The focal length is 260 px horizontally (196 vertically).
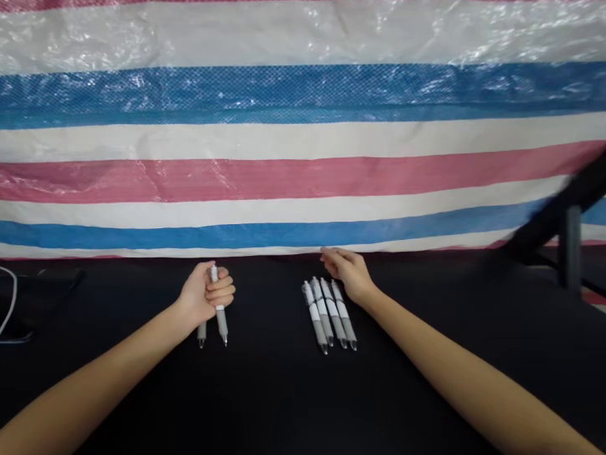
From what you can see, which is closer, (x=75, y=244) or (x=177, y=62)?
(x=177, y=62)

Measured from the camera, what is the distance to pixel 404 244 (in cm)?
54.6

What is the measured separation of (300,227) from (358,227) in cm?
9.7

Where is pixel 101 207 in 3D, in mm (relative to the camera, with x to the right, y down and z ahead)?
(-272, -36, 302)

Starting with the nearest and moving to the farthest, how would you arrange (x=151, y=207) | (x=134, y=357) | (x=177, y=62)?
(x=177, y=62) → (x=134, y=357) → (x=151, y=207)

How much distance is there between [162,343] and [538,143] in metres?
0.589

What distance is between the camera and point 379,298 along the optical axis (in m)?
0.418

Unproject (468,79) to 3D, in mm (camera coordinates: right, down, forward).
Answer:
(160, -197, 306)

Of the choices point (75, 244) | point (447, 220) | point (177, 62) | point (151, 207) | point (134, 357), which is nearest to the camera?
point (177, 62)

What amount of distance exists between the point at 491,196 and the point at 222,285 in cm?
46.5

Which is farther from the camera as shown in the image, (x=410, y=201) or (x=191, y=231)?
(x=410, y=201)

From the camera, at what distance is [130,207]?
314 mm

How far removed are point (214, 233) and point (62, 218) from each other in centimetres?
22.6

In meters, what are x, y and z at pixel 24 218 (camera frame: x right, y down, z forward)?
(-0.405, -0.017, 0.298)

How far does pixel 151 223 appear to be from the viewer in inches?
13.36

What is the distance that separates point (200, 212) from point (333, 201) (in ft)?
0.635

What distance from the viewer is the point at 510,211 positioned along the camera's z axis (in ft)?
1.897

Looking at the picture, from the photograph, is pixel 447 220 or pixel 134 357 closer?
pixel 134 357

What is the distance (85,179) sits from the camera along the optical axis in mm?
277

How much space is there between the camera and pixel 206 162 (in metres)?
0.312

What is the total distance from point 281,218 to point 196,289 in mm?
183

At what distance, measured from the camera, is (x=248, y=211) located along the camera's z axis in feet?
1.232

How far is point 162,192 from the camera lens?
0.316 meters
